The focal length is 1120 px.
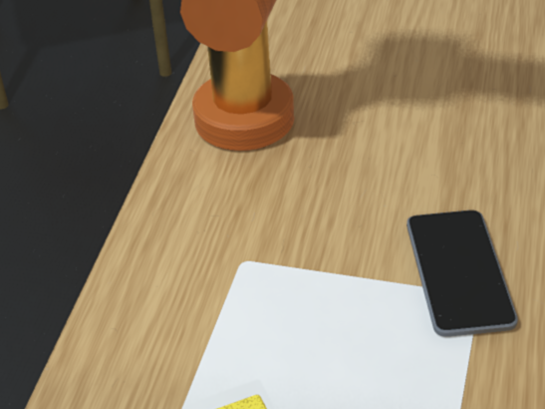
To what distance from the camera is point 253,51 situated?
1159 mm

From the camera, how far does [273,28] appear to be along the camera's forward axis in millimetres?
1395

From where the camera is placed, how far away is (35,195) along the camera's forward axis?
2.309 m

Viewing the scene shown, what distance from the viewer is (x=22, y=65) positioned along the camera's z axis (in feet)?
8.767

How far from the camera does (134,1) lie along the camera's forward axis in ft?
9.410

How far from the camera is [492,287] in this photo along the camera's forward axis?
1028 mm

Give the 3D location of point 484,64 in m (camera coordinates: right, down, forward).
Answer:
(0.251, -0.166, 1.314)

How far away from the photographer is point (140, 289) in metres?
1.063

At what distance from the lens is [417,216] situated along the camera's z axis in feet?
3.629

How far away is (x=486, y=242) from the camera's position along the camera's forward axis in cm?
107.3

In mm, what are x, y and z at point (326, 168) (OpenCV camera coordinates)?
(57, -39, 1185)
